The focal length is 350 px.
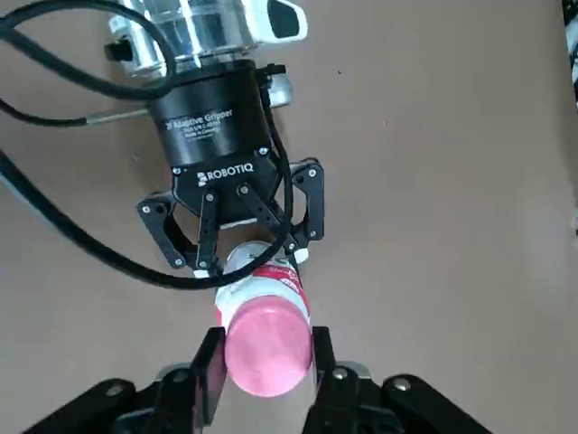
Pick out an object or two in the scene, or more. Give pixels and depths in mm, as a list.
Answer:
- pink cap (267, 346): 158 mm

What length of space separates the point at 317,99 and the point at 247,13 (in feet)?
0.577

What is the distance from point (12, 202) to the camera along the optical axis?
0.312 m

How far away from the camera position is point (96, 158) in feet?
1.066

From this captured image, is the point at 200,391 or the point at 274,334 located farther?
the point at 274,334

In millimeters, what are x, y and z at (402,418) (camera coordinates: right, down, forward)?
(31, 55, 95)

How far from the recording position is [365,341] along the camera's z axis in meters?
0.375

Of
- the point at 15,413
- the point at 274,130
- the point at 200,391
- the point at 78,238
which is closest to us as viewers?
the point at 200,391

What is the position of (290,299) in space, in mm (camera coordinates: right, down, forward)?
(0, 42, 179)

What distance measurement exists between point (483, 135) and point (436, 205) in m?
0.102

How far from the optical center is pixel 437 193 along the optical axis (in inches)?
15.40

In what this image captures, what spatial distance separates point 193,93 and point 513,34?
0.412 metres

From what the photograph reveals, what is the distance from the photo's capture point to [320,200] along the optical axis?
241mm

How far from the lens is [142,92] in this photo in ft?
0.628

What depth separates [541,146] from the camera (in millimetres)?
416

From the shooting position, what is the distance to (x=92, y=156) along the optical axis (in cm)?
32.5

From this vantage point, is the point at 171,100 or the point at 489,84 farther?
the point at 489,84

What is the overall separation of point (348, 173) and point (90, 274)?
271mm
